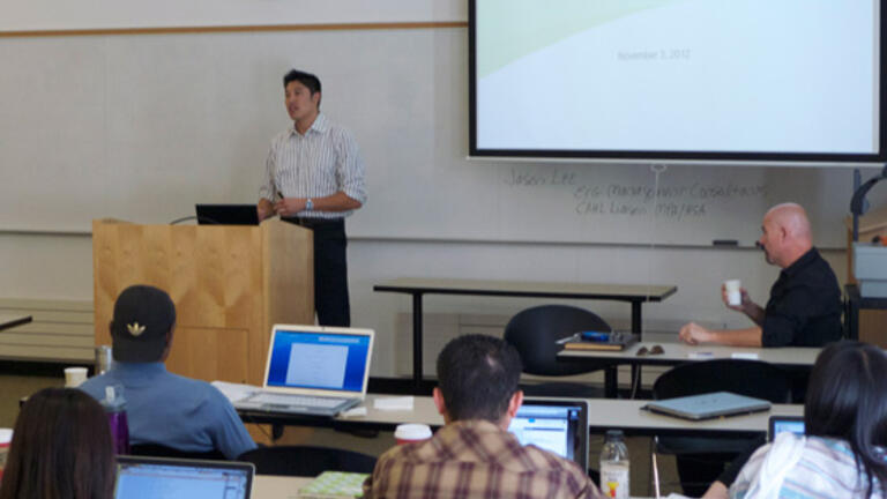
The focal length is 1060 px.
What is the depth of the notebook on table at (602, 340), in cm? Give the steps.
Endpoints: (559, 340), (637, 342)
Real size ~ 33.6 cm
Size in pixels = sqrt((637 - 559)**2 + (342 - 340)**2) = 78 px
Depth = focal length * real size / size in pixels = 1060 * 33.6 / 78 = 456.6 cm
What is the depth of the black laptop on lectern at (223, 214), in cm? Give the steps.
Endpoints: (195, 214), (258, 215)
Real size ~ 32.2 cm
Size in pixels = sqrt((258 - 195)**2 + (215 - 214)**2) = 63 px
Depth = focal length * real size / size in pixels = 1060 * 32.2 / 63 = 541.8 cm
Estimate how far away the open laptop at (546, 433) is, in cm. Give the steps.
Endpoints: (509, 430), (588, 430)
Real size ~ 20.3 cm
Size in pixels = 588 - 509 = 79 px
Depth = focal length * real size / size in pixels = 1060 * 20.3 / 79 = 272.4 cm
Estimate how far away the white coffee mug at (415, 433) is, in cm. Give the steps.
Endpoints: (393, 436), (432, 430)
Real size ~ 10.1 cm
Size in pixels = sqrt((432 - 393)**2 + (436 - 430)**2) = 39 px
Depth = focal length * real size / size in pixels = 1060 * 10.1 / 39 = 274.5 cm
